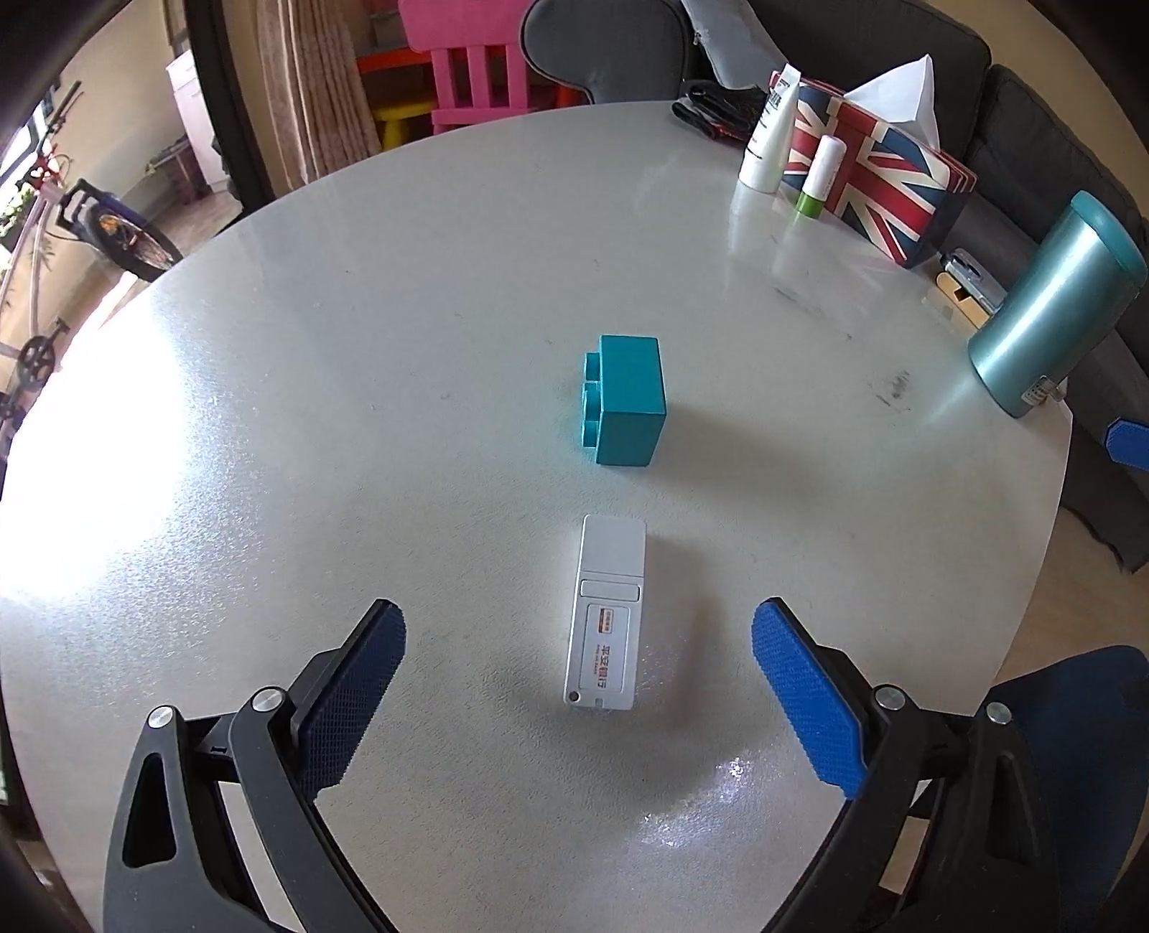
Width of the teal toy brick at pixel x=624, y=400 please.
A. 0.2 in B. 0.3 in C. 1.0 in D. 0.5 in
C. 1.0 in
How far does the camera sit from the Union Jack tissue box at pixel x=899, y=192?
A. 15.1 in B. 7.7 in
B. 7.7 in
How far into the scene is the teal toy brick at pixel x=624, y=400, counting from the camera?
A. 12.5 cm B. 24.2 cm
A. 12.5 cm
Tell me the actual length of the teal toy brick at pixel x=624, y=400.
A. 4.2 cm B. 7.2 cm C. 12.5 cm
A. 4.2 cm
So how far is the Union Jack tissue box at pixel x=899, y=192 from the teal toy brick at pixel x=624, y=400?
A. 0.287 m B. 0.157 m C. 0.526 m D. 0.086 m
A. 0.287 m
